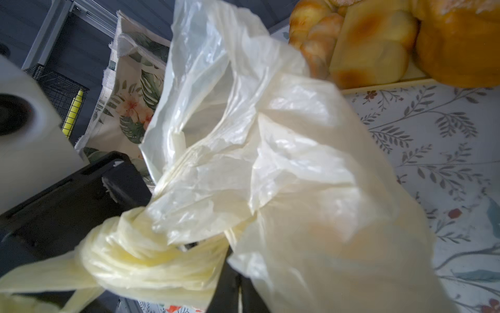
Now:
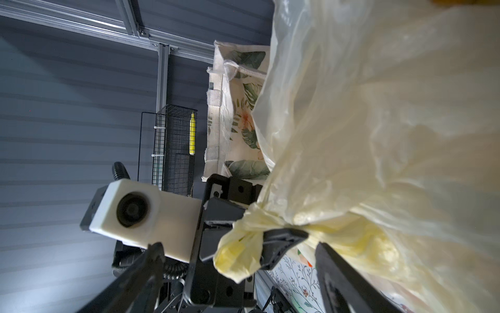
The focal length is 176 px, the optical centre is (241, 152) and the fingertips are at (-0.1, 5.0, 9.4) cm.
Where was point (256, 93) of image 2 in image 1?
[157, 88]
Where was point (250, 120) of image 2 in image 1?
[138, 110]
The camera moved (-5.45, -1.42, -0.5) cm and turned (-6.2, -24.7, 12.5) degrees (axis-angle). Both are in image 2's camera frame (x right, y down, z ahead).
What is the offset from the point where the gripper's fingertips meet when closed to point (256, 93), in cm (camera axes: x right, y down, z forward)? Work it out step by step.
Match in image 1: (157, 88)
Lens distortion: small
With the camera's turn undone = (157, 88) rotated by (6.2, 24.7, -12.5) degrees = (224, 85)
Parallax in x = 224 - 256 = -32 px
Pixels from centre = 224 - 241 = -17 px
Depth = (focal length * move right - pixels from centre * move ahead) / parallax = (176 * (-5.45) - (-17) * (-0.5)) / (-32) = (-959.2 - 8.5) / (-32) = -967.7 / (-32) = 30.2 cm
Right of the camera ~ 2.7 cm
Down from the camera ~ -9.6 cm
From the fingertips = (right, down, depth) - fingertips = (2.7, -9.6, 30.2) - (-0.1, 5.0, 9.4) = (2.8, -14.6, 20.8) cm
Is that point where the fingertips would close? no
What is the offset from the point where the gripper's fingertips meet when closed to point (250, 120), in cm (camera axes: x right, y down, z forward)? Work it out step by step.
Match in image 1: (138, 110)
Lens distortion: small
With the camera's turn undone = (138, 110) rotated by (6.2, 24.7, -12.5) degrees = (214, 110)
Parallax in x = 214 - 250 = -36 px
Pixels from centre = 214 - 241 = -27 px
Depth = (focal length * move right - pixels from centre * move ahead) / parallax = (176 * (-5.45) - (-27) * (-0.5)) / (-36) = (-959.2 - 13.5) / (-36) = -972.7 / (-36) = 27.0 cm
Right of the camera ~ 1.4 cm
Down from the camera ~ -4.7 cm
From the fingertips = (right, down, depth) - fingertips = (1.4, -4.7, 27.0) - (-0.1, 5.0, 9.4) = (1.5, -9.7, 17.6) cm
Is that point where the fingertips would close? no
